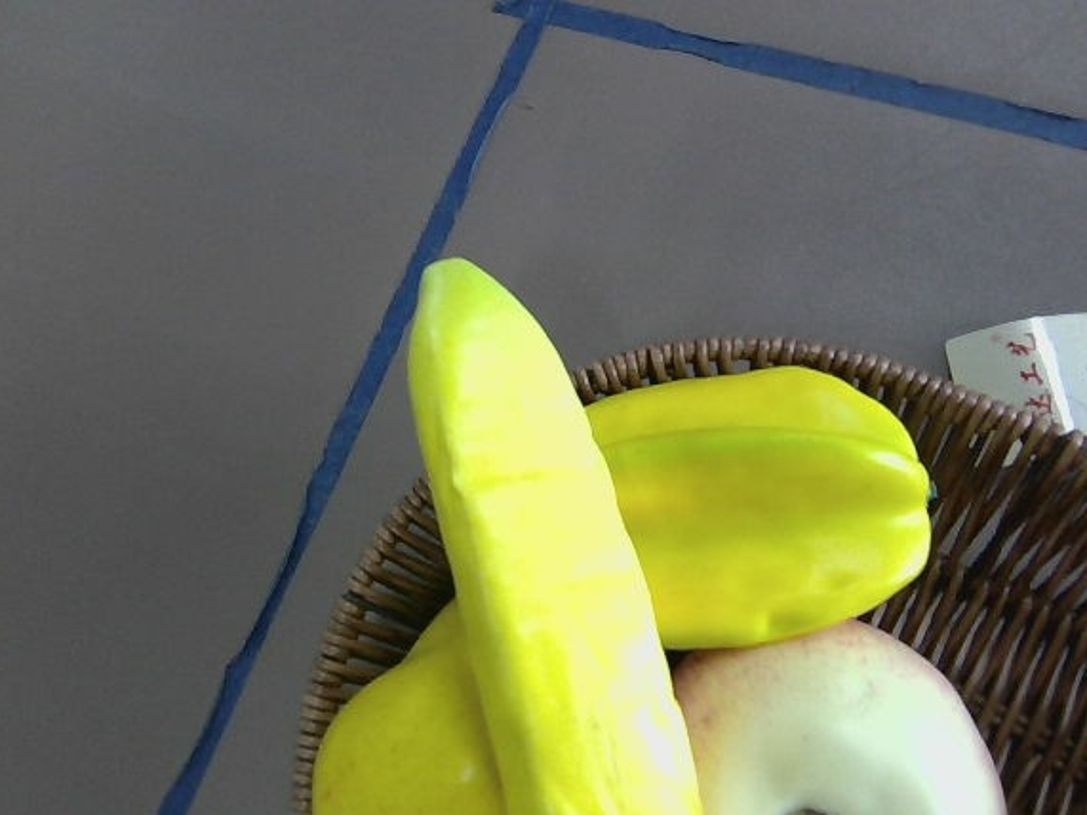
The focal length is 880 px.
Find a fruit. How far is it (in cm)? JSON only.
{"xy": [583, 718], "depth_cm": 16.0}
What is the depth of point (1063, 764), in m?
0.233
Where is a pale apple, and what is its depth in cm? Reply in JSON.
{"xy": [853, 795], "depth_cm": 18.0}
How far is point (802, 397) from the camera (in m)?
0.209
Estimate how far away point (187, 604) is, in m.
0.308
